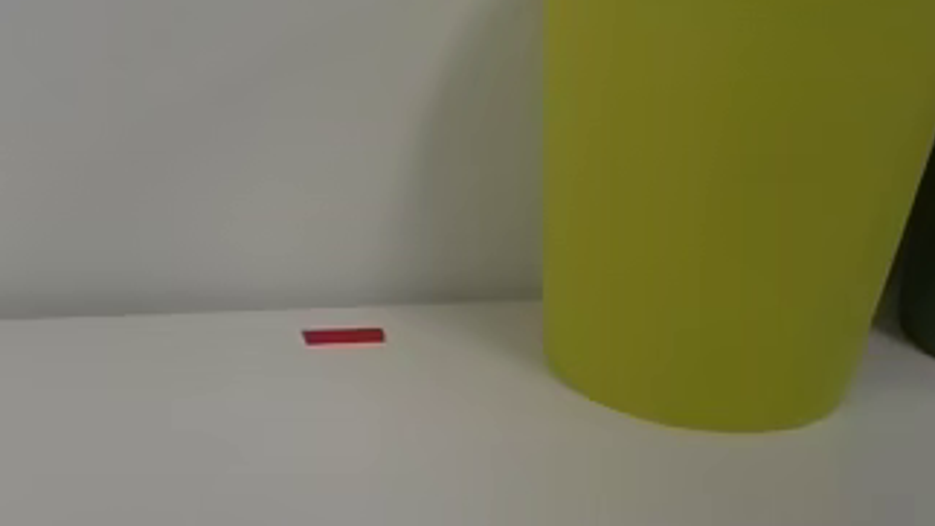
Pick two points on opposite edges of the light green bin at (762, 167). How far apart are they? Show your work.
Actual size: about 16.3 cm
Opposite edges: (544, 168), (924, 168)
Size in the image = 924 - 544 = 380 px
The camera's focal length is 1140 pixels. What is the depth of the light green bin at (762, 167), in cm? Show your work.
Depth = focal length * actual size / size in the image = 1140 * 16.3 / 380 = 48.9 cm
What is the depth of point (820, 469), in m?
0.500
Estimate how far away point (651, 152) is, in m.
0.486
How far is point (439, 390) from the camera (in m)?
0.571
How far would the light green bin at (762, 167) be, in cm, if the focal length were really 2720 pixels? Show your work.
Depth = focal length * actual size / size in the image = 2720 * 16.3 / 380 = 116.7 cm
